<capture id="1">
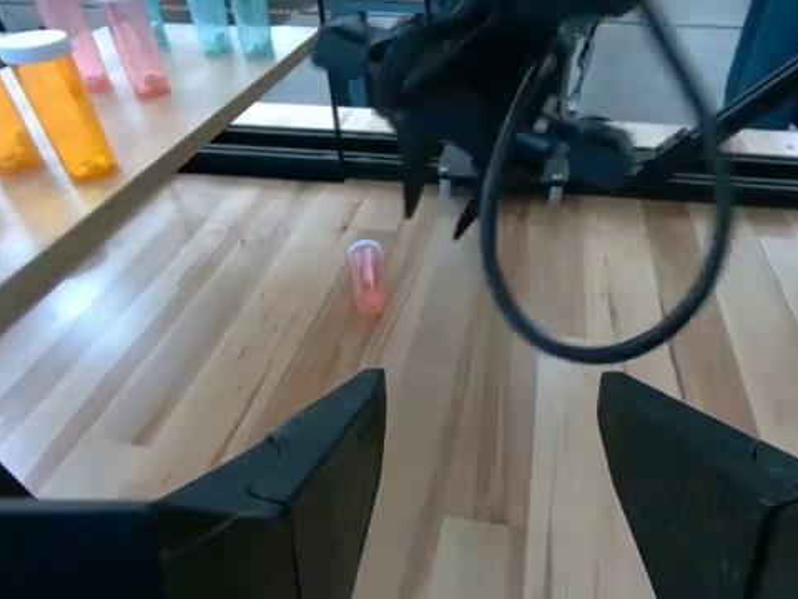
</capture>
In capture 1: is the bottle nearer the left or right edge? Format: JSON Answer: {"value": "left"}
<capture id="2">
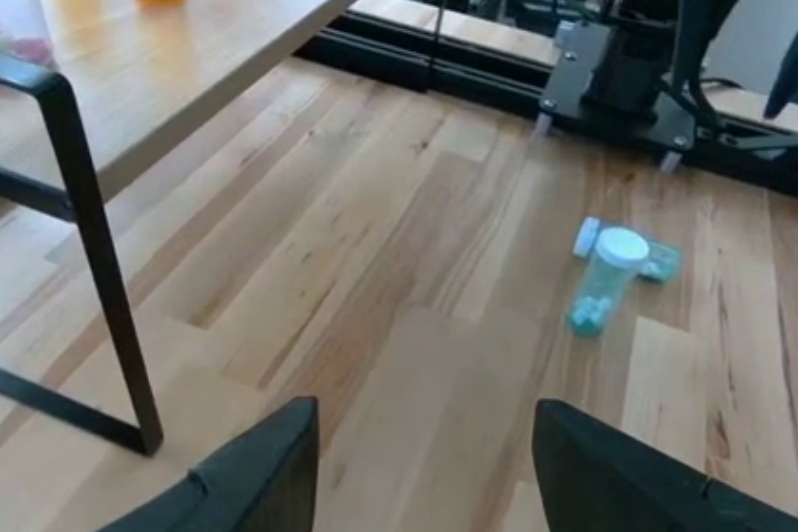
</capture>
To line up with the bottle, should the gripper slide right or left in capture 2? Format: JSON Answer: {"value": "right"}
